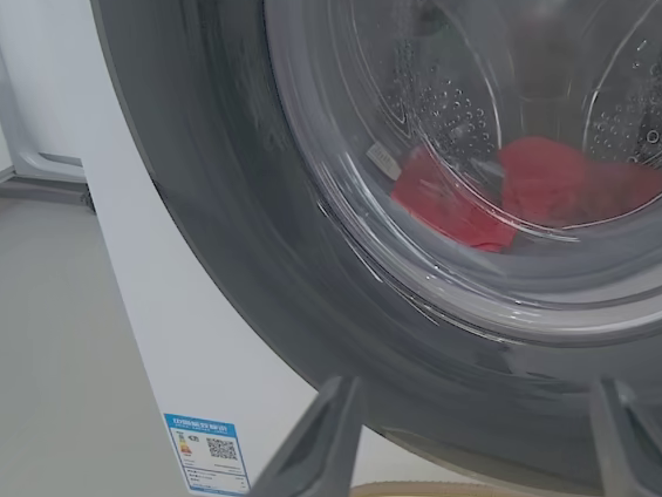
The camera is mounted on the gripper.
### How much distance separates the camera from pixel (230,434)?
21.0 inches

### How much distance separates the camera from pixel (267,186)?
15.5 inches

### How much distance separates the camera from pixel (114,409)?
30.1 inches

### How much distance separates the camera from pixel (181,193)?
15.9 inches

### How much distance separates the camera from pixel (236,208)?
15.6 inches

### How much distance separates the camera from pixel (291,242)?
15.6 inches

### Give me the depth of pixel (319,19).
14.9 inches

